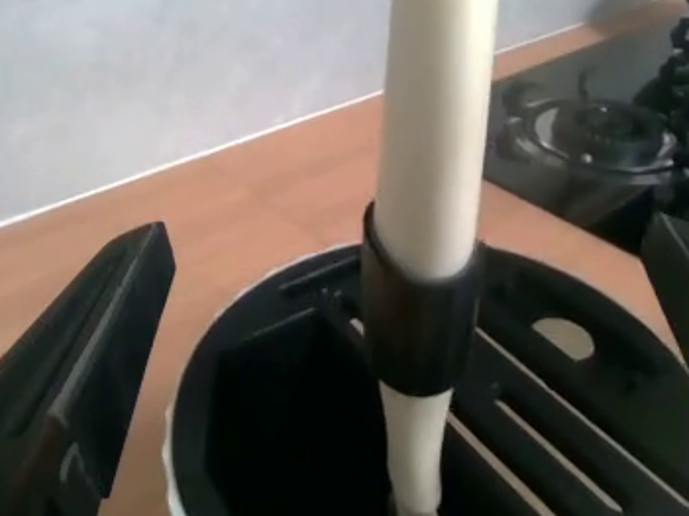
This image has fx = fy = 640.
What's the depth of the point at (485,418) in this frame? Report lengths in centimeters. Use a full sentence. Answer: The point at (485,418) lies at roughly 15.1 cm from the camera.
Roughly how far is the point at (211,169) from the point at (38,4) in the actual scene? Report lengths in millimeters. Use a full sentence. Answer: The Euclidean distance from the point at (211,169) to the point at (38,4) measures 203 mm.
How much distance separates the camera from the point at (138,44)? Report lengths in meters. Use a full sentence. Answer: The depth of the point at (138,44) is 0.550 m.
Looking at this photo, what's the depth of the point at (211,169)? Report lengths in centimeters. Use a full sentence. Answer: The point at (211,169) lies at roughly 62.6 cm from the camera.
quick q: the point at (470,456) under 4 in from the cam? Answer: Nope.
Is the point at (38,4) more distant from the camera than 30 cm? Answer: Yep.
